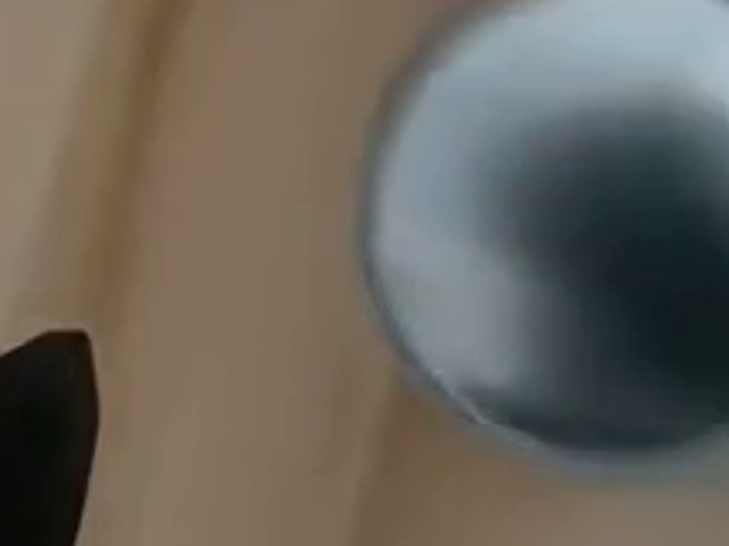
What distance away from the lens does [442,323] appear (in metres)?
0.143

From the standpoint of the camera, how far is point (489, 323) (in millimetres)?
142

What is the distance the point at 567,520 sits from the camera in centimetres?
23.7

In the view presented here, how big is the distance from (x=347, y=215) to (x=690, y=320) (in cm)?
11.4

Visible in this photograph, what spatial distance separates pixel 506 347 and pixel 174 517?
13.7cm

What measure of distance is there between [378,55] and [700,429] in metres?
0.126

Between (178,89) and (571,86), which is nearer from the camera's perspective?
(571,86)

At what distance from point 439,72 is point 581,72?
0.061 feet

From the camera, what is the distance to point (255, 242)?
246mm

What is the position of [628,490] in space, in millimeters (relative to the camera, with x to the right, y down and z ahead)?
(56, 46, 234)

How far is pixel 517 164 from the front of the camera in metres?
0.141

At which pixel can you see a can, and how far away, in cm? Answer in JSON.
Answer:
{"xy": [622, 208], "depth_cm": 13.8}

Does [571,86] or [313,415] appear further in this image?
[313,415]

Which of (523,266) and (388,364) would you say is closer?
(523,266)

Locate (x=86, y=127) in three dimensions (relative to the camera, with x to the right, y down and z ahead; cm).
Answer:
(-6.3, -3.4, 25.2)

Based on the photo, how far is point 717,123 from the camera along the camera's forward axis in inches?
5.34

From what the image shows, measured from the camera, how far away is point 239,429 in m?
0.250

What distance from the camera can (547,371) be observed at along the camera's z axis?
0.140m
